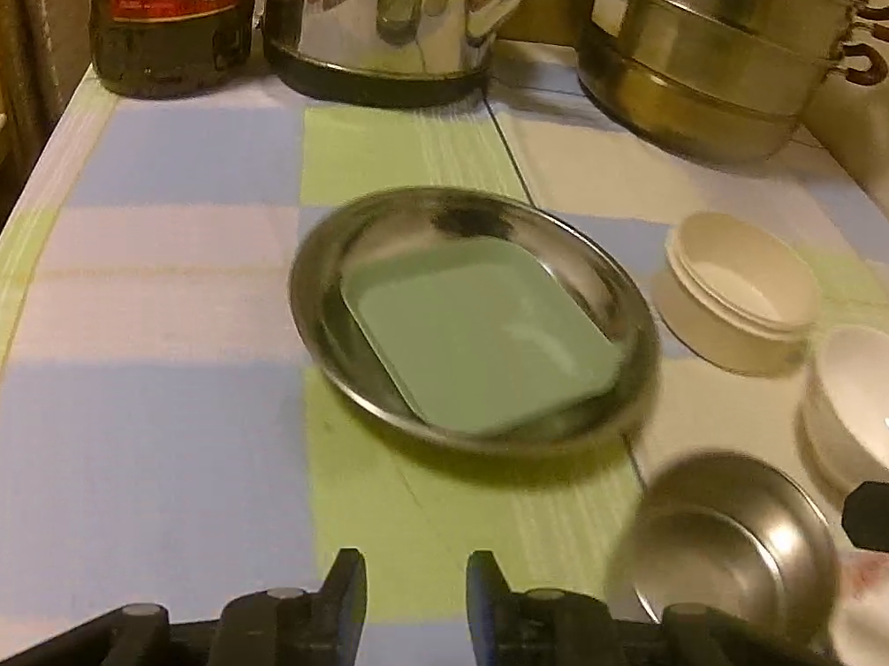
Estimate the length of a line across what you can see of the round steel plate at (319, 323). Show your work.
True size ≈ 21.2 cm
Edge pixels: (291, 269), (653, 376)
Apparent size = √((653 - 291)² + (376 - 269)²) = 377 px
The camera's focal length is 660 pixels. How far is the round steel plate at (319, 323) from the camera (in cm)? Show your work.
Distance from the camera = focal length × true size / apparent size = 660 × 21.2 / 377 = 37.1 cm
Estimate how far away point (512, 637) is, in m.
0.099
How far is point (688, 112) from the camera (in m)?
0.540
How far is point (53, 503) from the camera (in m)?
0.283
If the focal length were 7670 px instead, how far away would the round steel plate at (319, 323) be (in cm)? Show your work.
Distance from the camera = focal length × true size / apparent size = 7670 × 21.2 / 377 = 431.3 cm
